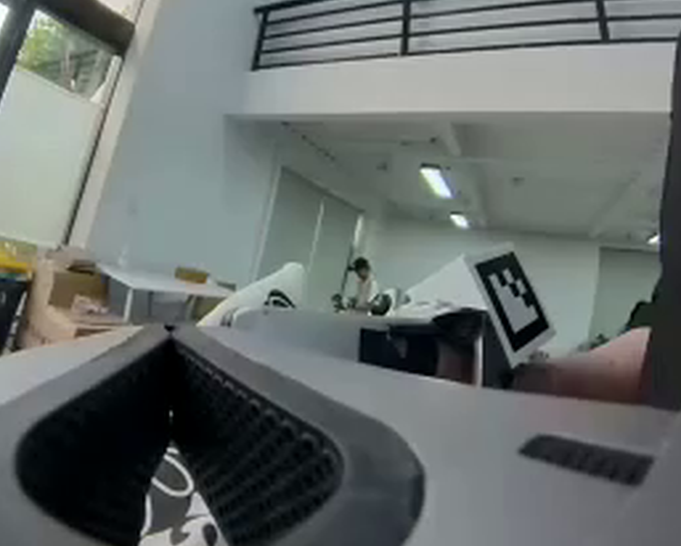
Which sits in front relative to the camera, point [502, 25] or point [1, 128]?
a: point [502, 25]
b: point [1, 128]
b
How far is point [1, 128] located from point [155, 14]?
a: 11.2 ft
b: 5.0 ft
c: 7.5 ft
b
Which is nearer to the camera, would you say: point [3, 192] or point [155, 14]?
a: point [3, 192]
b: point [155, 14]
a
So is point [78, 266] further from the camera than 4 ft, would you say?
a: No
b: Yes
b
What is the distance between the camera and point [308, 229]?
a: 17.6 ft
b: 9.3 ft
c: 33.4 ft
a
